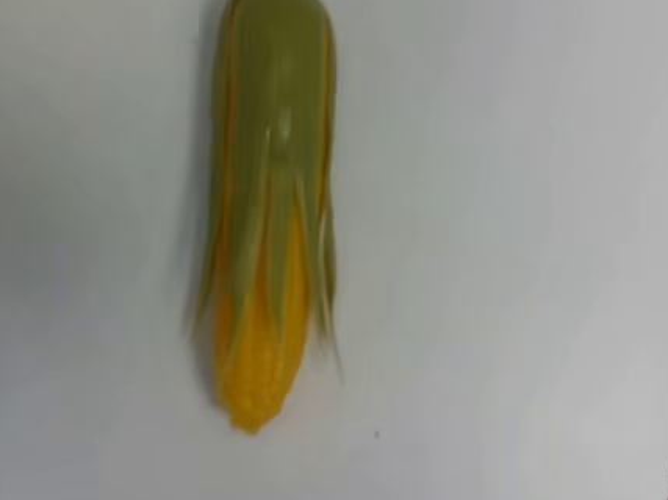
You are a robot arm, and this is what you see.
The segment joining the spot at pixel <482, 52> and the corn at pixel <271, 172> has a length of 0.120 m.
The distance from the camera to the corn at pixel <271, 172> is 0.368 m.
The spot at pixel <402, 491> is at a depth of 0.399 m.
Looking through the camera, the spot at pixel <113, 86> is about 0.409 m away.
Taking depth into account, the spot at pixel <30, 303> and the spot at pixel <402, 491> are 0.173 m apart.
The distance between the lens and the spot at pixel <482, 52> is 0.423 m.
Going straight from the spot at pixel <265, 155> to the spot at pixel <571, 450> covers 0.178 m.
